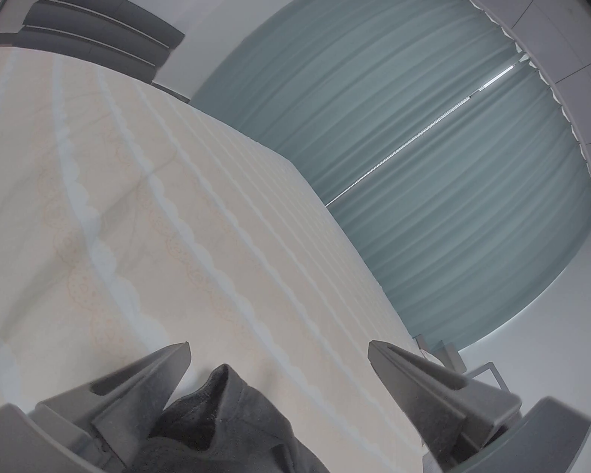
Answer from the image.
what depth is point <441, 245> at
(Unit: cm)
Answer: 121.0 cm.
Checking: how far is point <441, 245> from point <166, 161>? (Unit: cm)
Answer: 157.0 cm.
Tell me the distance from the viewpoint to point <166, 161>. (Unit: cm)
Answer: 19.2 cm.
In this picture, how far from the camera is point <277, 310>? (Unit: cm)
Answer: 19.4 cm.
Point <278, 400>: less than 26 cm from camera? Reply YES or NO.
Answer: YES.
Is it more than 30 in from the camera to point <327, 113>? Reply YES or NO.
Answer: YES.
